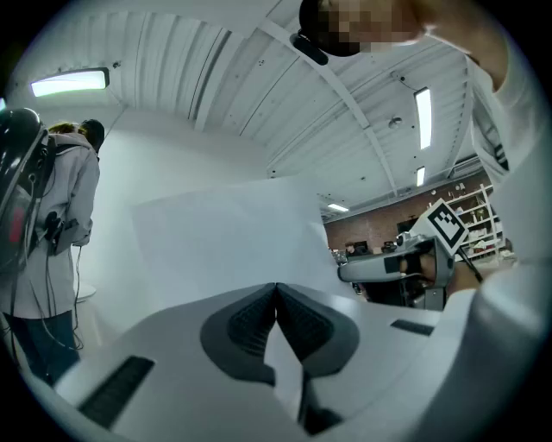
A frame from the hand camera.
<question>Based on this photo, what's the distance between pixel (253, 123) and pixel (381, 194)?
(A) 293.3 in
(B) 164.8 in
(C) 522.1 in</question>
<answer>(B)</answer>
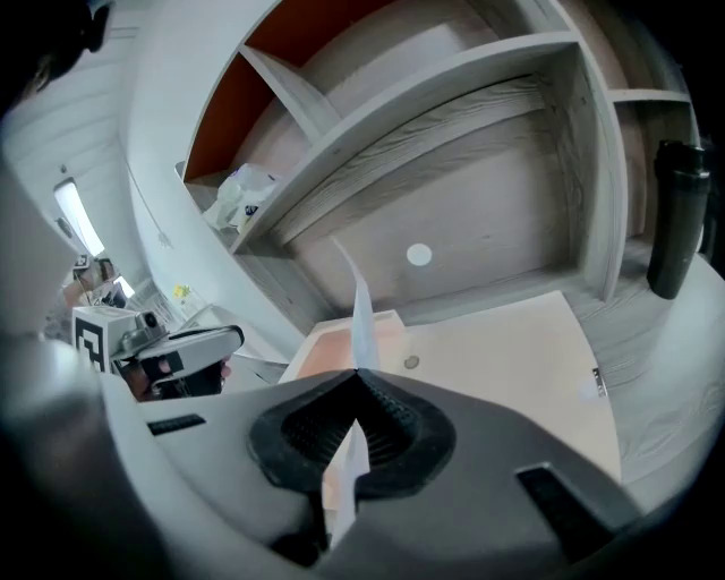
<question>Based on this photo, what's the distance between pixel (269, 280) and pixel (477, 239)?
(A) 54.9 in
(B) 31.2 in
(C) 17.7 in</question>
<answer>(C)</answer>
